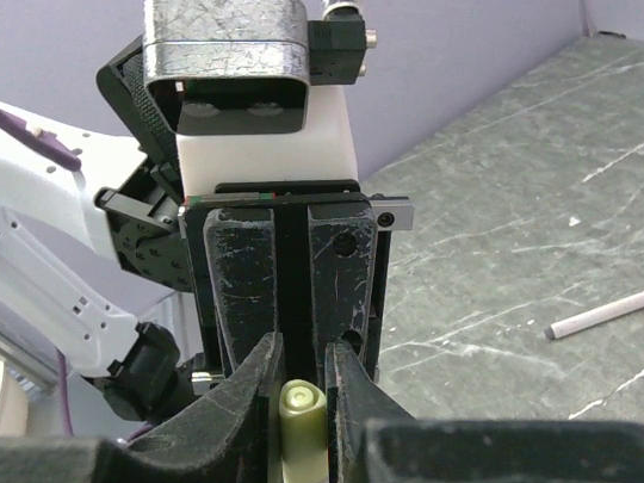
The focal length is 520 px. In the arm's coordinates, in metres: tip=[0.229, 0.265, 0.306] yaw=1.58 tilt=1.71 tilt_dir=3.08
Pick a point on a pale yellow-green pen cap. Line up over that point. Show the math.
Pale yellow-green pen cap: pixel (301, 398)
Where the gripper would land: below the image
Offset right in the image ≈ 0.004 m
Offset up in the image ≈ -0.026 m (measured parallel to the ground, though from here the point appears above the landing spot)
Image right, in the arm's axes = (cos(yaw), sin(yaw)) = (cos(1.58), sin(1.58)) = (-0.009, 1.000)
Image up, in the arm's axes = (-sin(yaw), cos(yaw)) = (-1.000, -0.009)
Move = offset right * image right + offset up * image up = 0.004 * (-0.009, 1.000) + (-0.026) * (-1.000, -0.009) = (0.026, 0.004) m
Target = tip + move = (0.229, 0.265) + (0.026, 0.004) = (0.255, 0.269) m
Distance to move = sqrt(0.026^2 + 0.004^2) = 0.026 m
Lined up already (within 0.02 m)? 0.026 >= 0.02, so no
